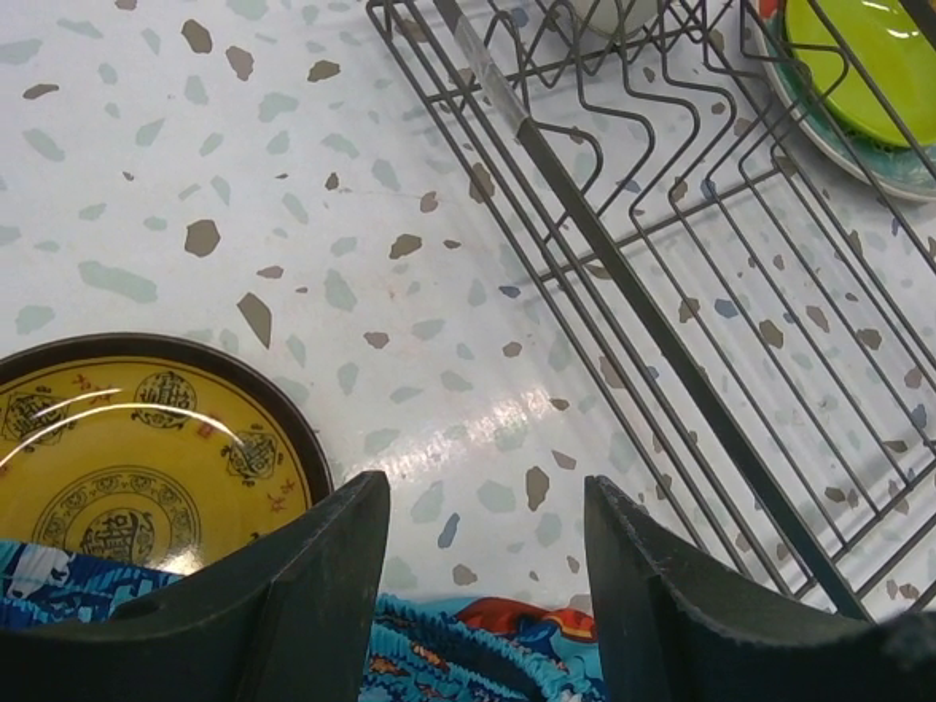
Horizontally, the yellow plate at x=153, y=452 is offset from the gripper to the left.
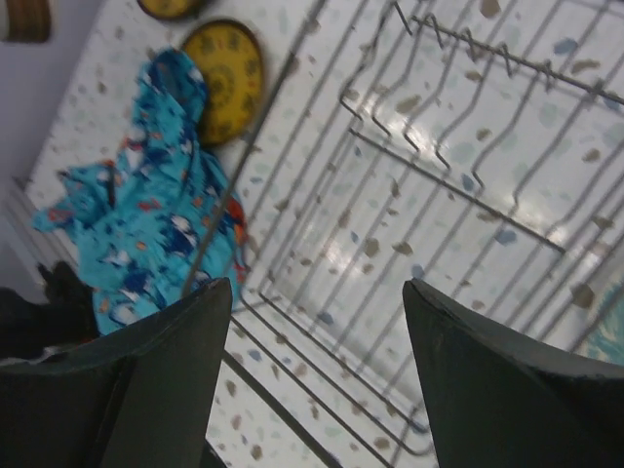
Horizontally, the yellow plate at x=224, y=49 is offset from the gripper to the left.
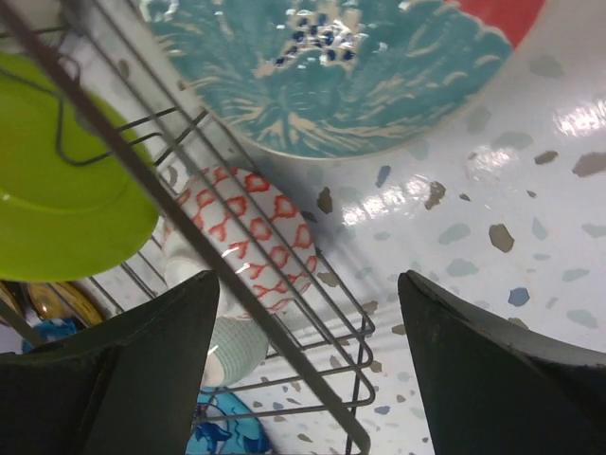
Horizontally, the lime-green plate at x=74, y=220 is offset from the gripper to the left.
